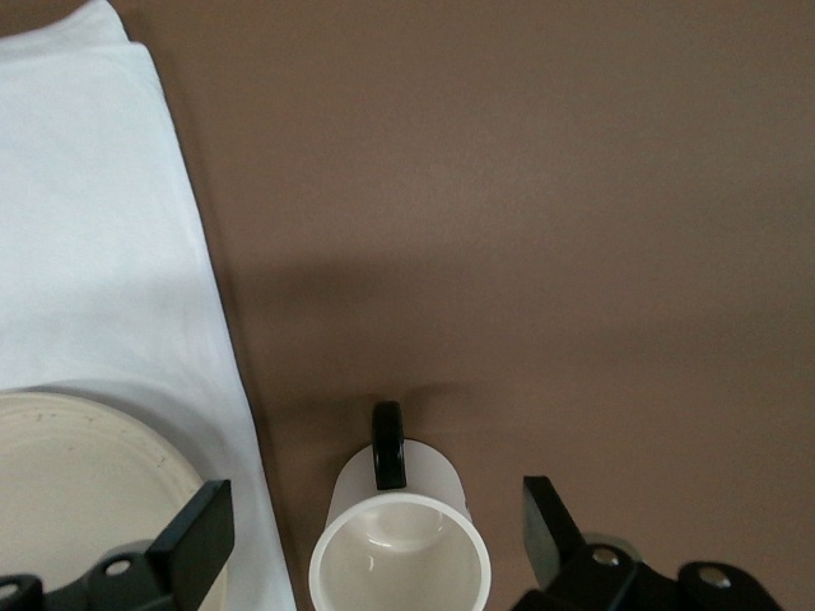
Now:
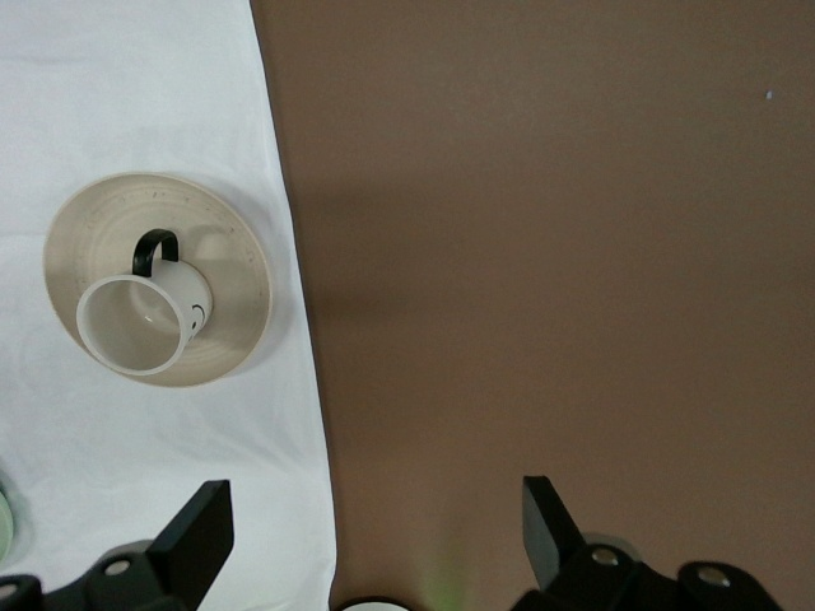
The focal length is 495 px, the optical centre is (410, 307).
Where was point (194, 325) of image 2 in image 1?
out of view
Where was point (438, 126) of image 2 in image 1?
[469, 280]
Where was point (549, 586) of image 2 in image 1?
on the gripper
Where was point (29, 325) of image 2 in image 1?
out of view
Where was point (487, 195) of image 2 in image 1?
[550, 372]
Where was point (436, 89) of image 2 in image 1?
[461, 228]
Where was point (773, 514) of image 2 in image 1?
out of view
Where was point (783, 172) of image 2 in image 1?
out of view
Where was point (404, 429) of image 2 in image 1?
out of view
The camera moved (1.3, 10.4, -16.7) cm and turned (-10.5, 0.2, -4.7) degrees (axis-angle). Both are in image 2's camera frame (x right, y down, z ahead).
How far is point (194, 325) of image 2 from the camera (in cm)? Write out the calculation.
In image 1: out of view, so can't triangulate
Depth by eye ~ 46.7 cm
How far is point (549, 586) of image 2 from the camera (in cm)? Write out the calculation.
In image 1: it moves with the camera, so can't triangulate
Depth by eye ~ 9.3 cm
